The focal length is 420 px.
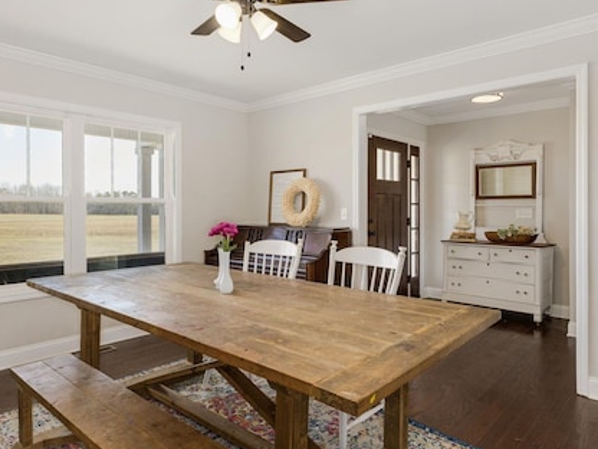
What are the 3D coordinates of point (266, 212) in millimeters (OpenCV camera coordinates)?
(-366, -138, 4848)

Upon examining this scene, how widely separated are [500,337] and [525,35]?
2.64 meters

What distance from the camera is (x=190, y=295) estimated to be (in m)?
2.10

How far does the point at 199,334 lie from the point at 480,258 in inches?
160

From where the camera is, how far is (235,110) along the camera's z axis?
4.93 m

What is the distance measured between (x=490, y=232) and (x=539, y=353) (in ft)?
5.27

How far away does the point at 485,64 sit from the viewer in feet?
10.4

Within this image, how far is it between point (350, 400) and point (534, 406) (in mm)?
2236

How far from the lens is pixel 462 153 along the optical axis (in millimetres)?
5396

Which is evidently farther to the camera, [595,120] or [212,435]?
[595,120]

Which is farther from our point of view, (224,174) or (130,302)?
(224,174)

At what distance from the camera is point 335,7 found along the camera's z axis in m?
2.58

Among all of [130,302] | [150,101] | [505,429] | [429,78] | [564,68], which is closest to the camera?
[130,302]

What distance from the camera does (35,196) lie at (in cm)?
357

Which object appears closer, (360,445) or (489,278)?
(360,445)

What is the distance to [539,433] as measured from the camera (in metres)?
2.27

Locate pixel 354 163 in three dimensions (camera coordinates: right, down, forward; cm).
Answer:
(54, -59, 403)

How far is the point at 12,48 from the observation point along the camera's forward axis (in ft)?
10.8

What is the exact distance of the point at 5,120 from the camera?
3.41 m

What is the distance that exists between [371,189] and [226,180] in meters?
1.67

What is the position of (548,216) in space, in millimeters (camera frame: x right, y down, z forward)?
(2869, -89, 4742)

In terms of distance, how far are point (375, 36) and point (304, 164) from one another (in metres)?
1.71

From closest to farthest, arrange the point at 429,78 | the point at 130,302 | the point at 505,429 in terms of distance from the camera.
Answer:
the point at 130,302 < the point at 505,429 < the point at 429,78
